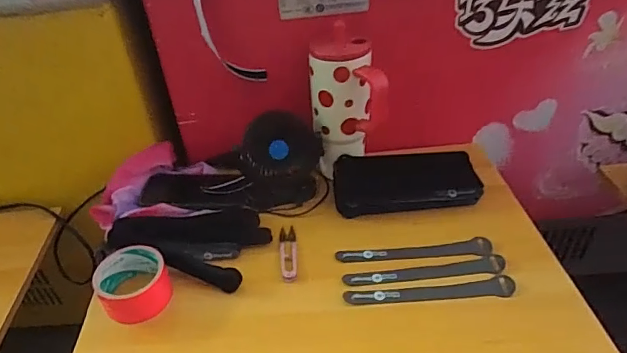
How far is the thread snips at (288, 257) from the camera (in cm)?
61.7
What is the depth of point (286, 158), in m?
0.642
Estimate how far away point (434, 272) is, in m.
0.566
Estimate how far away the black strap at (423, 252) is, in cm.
59.5
